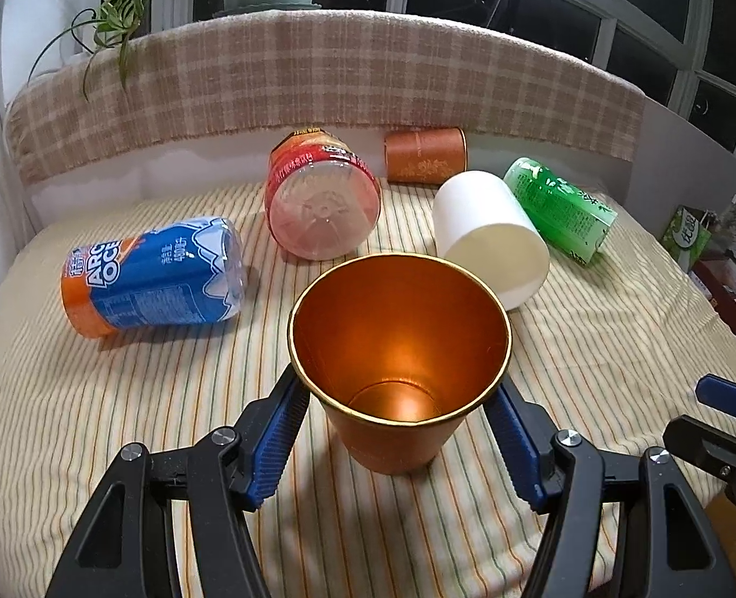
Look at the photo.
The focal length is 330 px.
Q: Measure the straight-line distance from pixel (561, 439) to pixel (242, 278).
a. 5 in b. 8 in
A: b. 8 in
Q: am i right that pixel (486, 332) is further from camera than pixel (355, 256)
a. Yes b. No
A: b. No
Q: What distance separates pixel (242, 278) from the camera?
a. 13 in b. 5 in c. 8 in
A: c. 8 in
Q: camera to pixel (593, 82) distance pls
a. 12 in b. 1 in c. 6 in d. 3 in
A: a. 12 in
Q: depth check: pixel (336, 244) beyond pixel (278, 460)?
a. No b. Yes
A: b. Yes
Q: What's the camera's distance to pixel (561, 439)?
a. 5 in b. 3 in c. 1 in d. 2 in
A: b. 3 in
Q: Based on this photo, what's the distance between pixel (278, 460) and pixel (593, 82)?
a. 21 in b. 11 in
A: a. 21 in
